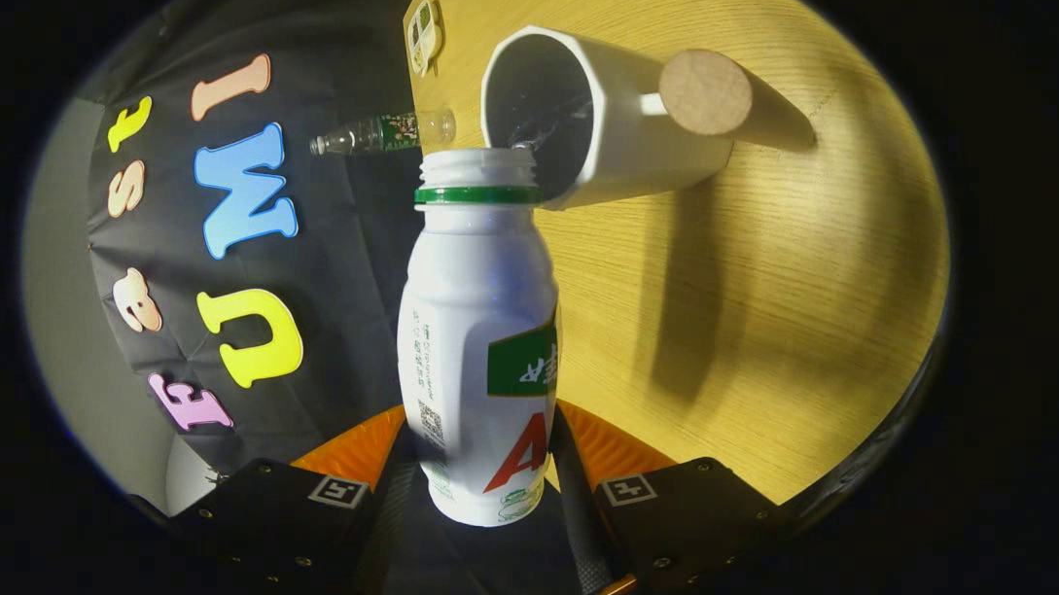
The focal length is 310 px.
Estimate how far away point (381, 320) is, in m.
0.791
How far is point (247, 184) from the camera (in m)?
0.599
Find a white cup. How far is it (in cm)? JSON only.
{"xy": [600, 169], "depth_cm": 8.6}
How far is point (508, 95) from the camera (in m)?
0.127
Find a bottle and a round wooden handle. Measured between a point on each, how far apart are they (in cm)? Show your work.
Bottle: at (478, 332), depth ≈ 8.3 cm
Round wooden handle: at (721, 101), depth ≈ 3.9 cm
Difference across the image ≈ 7.5 cm
Depth difference = 8.3 - 3.9 = 4.4 cm
Distance = √(difference across the image² + depth difference²) = √(7.5² + 4.4²) = 8.7 cm
